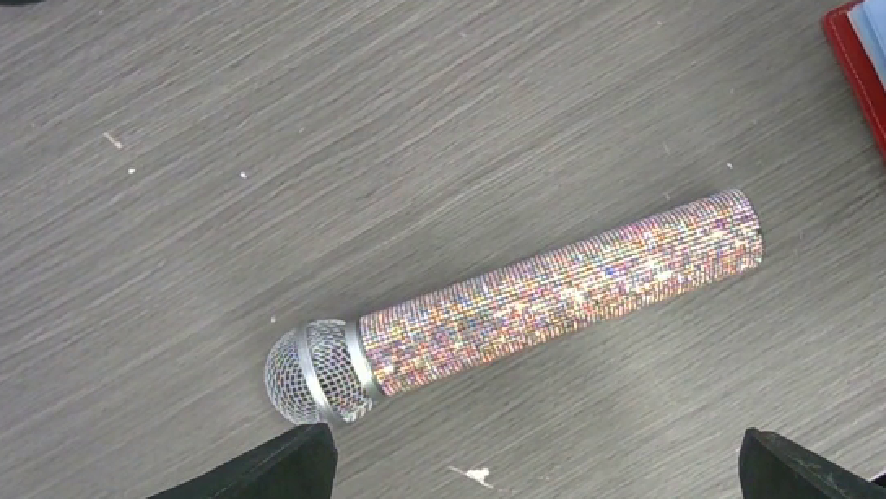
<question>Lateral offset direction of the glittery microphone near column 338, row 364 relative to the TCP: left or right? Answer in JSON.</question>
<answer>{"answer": "left"}</answer>
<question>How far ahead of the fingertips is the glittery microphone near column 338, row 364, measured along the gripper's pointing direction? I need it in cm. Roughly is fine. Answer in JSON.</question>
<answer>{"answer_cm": 11}</answer>
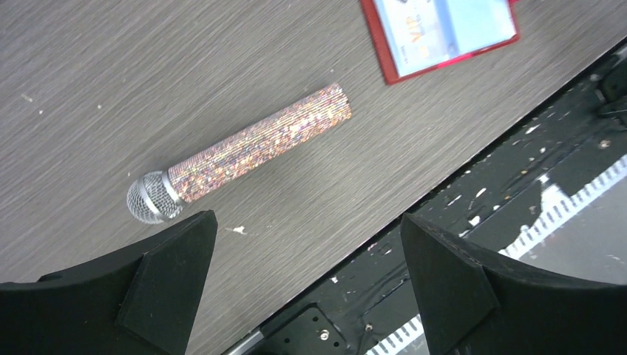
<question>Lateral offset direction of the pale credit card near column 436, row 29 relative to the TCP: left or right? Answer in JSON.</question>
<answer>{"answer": "right"}</answer>
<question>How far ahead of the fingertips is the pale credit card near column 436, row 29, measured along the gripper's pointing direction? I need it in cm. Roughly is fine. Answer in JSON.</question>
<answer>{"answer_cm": 25}</answer>
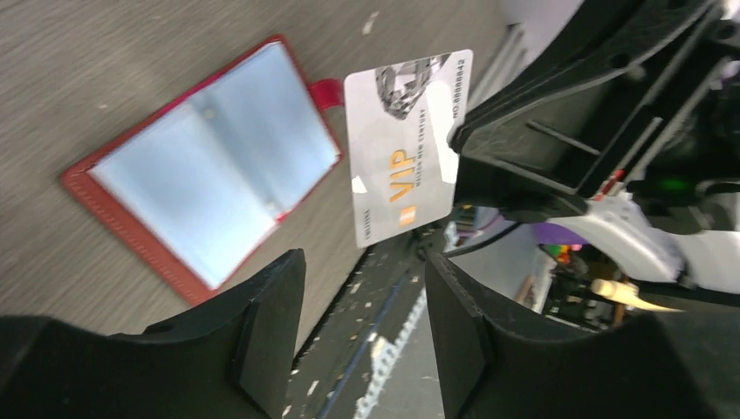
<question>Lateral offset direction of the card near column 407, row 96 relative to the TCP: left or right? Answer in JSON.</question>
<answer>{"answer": "right"}</answer>
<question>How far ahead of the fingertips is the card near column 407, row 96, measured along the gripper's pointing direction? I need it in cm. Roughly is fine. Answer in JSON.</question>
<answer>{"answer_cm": 4}</answer>
